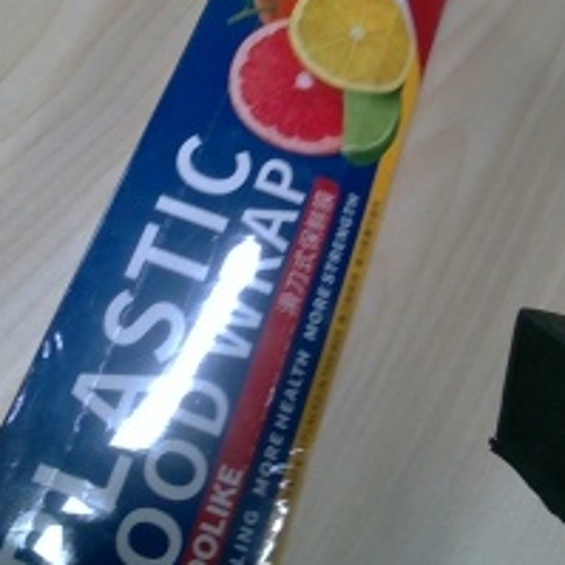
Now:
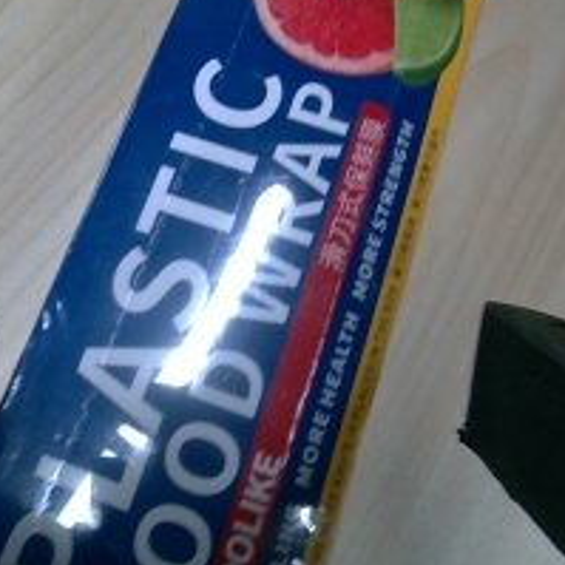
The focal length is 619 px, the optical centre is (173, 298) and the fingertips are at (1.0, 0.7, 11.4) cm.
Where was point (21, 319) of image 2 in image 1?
[19, 346]
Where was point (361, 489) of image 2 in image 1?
[313, 508]
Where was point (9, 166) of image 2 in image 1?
[8, 213]
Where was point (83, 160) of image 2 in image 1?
[74, 212]
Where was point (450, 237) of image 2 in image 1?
[396, 291]
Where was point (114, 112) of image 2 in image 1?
[105, 170]
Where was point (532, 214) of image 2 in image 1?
[467, 274]
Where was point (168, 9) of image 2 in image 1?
[157, 88]
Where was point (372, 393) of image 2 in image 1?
[319, 419]
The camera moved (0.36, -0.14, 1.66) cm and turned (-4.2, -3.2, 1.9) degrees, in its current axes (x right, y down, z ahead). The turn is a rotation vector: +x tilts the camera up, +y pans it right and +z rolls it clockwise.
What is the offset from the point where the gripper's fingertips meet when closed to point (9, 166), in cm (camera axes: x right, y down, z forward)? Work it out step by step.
Same point in image 1: (8, 213)
Lens distortion: small
Corrected for the turn = (8, 213) rotated by (4.2, 3.2, -1.9) degrees = (39, 173)
Parallax in x = 39 - 9 = 30 px
Pixels from centre = 39 - 173 = -134 px
Depth = (focal length × move right - pixels from centre × move ahead) / parallax = (619 × 0.36 - (-134) × 1.66) / 30 = (222.84 - (-222.44)) / 30 = 445.28 / 30 = 14.8 cm
Right of the camera = (x - centre x) × depth / focal length = (9 - 173) × 14.8 / 619 = -3.9 cm
Down from the camera = (y - centre y) × depth / focal length = (166 - 298) × 14.8 / 619 = -3.2 cm
Offset = (right, down, depth) - fingertips = (-3.9, -3.2, 14.8) - (1.0, 0.7, 11.4) = (-4.9, -3.9, 3.4) cm
Between the fingers? no
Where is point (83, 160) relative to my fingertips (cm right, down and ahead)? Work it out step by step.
Same point in image 1: (74, 212)
Lens distortion: small
Corrected for the turn = (74, 212) rotated by (4.2, 3.2, -1.9) degrees = (105, 169)
Parallax in x = 105 - 83 = 22 px
Pixels from centre = 105 - 173 = -68 px
Depth = (focal length × move right - pixels from centre × move ahead) / parallax = (619 × 0.36 - (-68) × 1.66) / 22 = (222.84 - (-112.88)) / 22 = 335.72 / 22 = 15.3 cm
Right of the camera = (x - centre x) × depth / focal length = (83 - 173) × 15.3 / 619 = -2.2 cm
Down from the camera = (y - centre y) × depth / focal length = (160 - 298) × 15.3 / 619 = -3.4 cm
Offset = (right, down, depth) - fingertips = (-2.2, -3.4, 15.3) - (1.0, 0.7, 11.4) = (-3.2, -4.1, 3.9) cm
Between the fingers? no
